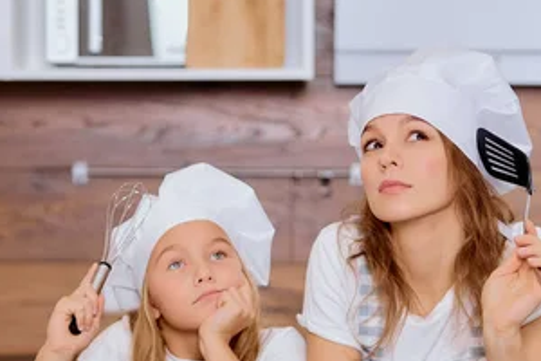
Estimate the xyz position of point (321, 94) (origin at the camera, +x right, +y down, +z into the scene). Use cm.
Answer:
(13, -21, 324)

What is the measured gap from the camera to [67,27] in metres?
2.99

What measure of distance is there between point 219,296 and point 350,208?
0.29 metres

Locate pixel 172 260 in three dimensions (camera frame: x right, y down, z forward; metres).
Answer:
(-0.15, 0.12, 2.02)

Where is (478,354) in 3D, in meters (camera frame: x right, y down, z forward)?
(0.30, 0.25, 1.93)

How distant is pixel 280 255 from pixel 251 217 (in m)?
1.16

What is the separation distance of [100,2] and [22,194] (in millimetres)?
560

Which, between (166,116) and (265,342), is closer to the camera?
(265,342)

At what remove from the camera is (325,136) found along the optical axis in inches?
128

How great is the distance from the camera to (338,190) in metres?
3.25

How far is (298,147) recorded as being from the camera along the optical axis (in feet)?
10.7

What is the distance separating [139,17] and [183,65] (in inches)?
5.8

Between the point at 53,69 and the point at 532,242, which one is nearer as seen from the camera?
the point at 532,242

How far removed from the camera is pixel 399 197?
1.89 metres

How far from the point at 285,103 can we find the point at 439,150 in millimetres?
1347

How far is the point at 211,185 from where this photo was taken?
6.79 ft

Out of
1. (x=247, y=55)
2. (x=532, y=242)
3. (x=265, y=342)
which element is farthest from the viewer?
(x=247, y=55)

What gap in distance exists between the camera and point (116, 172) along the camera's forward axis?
3.24 m

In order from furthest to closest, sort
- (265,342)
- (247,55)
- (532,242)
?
(247,55) → (265,342) → (532,242)

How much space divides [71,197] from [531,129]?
3.76 ft

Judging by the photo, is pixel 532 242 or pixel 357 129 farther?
pixel 357 129

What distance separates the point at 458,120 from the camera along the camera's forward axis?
193cm

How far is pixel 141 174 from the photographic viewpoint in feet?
10.7
